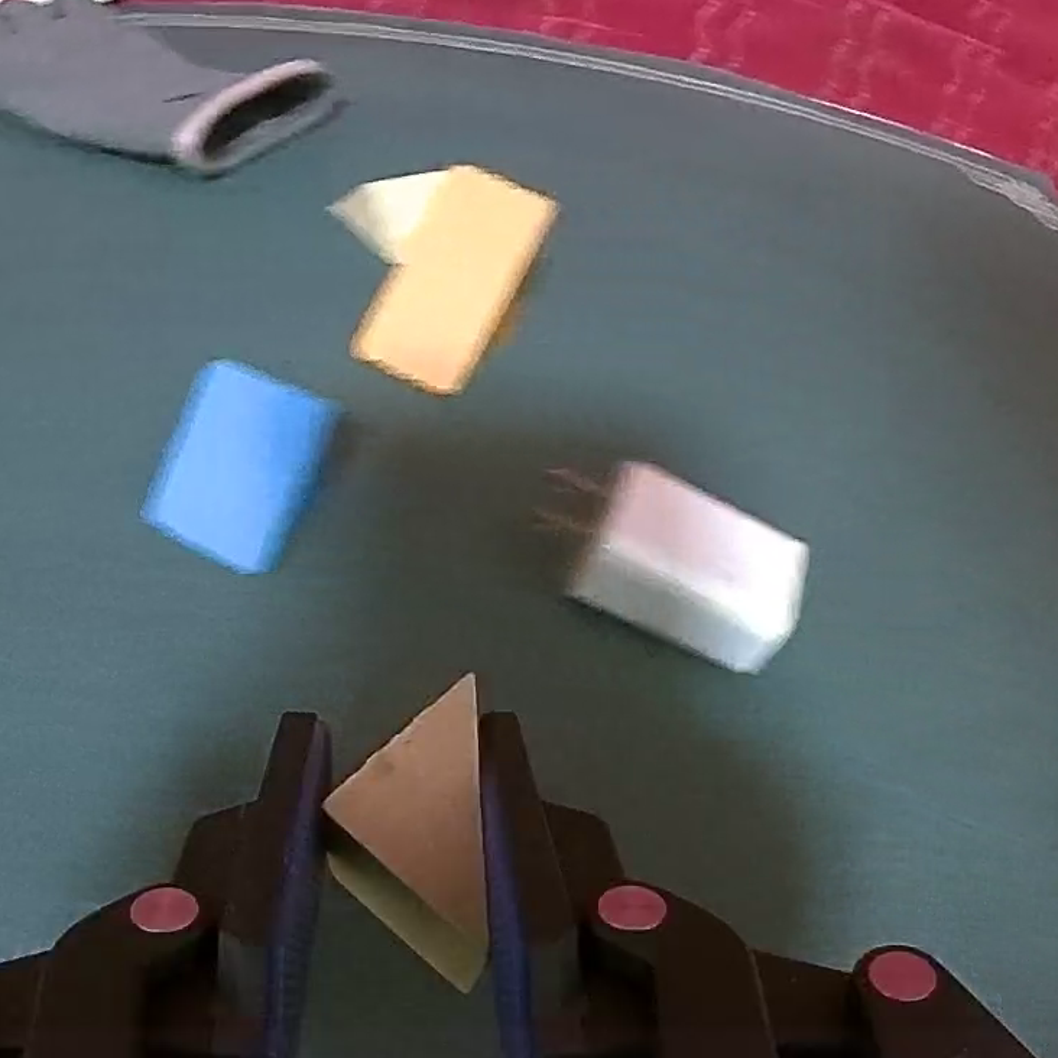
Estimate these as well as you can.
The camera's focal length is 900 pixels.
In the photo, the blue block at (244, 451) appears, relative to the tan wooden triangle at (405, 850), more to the left.
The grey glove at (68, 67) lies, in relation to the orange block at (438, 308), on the left side of it in the image.
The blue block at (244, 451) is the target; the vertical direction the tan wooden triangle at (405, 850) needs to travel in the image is up.
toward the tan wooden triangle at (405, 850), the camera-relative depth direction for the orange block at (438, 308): closer
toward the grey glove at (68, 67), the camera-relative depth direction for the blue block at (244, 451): farther
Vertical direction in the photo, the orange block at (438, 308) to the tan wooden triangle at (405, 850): down.
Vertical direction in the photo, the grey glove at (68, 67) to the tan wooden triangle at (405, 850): down.
